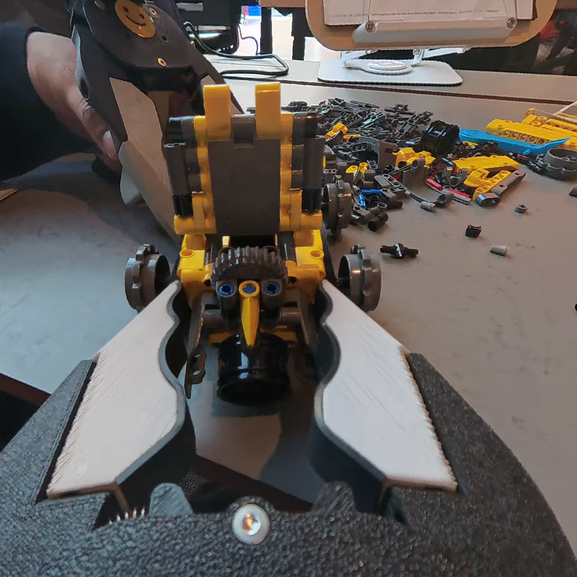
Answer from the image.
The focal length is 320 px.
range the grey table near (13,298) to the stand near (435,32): 57.1 centimetres
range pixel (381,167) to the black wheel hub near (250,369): 26.9 centimetres
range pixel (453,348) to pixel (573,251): 13.9 centimetres
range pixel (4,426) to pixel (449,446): 32.6 centimetres
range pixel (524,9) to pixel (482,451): 64.5 centimetres
